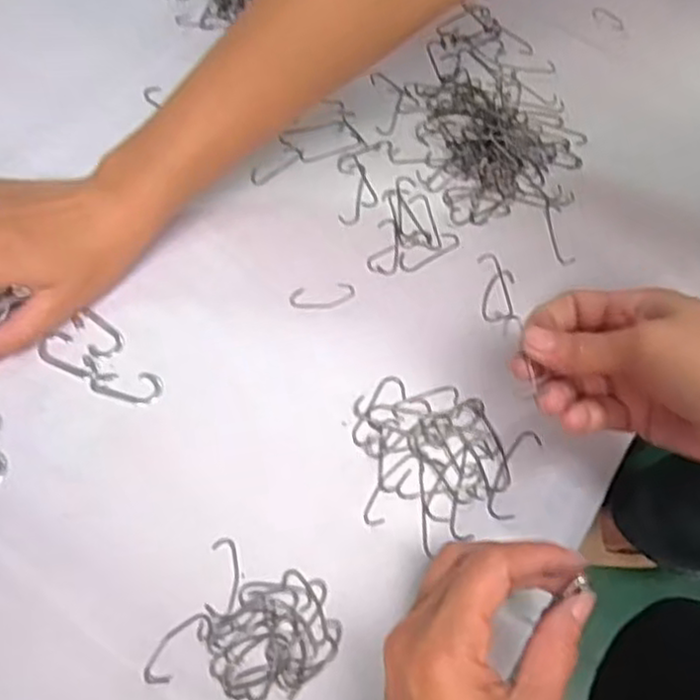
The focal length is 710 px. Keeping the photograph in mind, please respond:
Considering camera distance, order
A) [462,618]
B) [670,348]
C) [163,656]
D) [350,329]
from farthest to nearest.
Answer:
[350,329], [163,656], [670,348], [462,618]

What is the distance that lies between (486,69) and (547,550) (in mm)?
353

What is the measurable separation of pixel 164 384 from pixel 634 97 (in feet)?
1.231

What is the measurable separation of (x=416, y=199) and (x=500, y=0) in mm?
200

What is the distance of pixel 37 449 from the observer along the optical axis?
36.2 cm

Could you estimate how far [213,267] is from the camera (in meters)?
0.416

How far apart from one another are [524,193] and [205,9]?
0.855 feet

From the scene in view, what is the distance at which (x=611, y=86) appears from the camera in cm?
50.2

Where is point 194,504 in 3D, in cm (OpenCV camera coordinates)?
(-7.7, 7.6, 35.0)

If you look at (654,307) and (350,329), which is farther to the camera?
(350,329)

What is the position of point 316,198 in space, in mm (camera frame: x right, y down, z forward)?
(-21, -94, 440)

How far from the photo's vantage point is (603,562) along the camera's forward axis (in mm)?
1077

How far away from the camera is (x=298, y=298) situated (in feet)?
1.337

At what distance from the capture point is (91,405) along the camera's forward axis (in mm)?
372

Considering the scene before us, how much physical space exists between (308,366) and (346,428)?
0.042 m

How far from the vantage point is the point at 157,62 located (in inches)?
19.07

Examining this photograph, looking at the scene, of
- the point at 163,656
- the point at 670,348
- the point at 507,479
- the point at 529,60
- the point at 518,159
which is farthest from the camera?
the point at 529,60

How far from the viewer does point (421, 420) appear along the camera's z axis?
0.377 meters

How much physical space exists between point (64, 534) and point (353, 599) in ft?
0.469

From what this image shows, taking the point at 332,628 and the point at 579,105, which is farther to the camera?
the point at 579,105

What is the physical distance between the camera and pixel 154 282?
0.410 metres

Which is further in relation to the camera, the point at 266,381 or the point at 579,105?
the point at 579,105

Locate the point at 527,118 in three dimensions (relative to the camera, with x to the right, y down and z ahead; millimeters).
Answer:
(120, -157, 480)
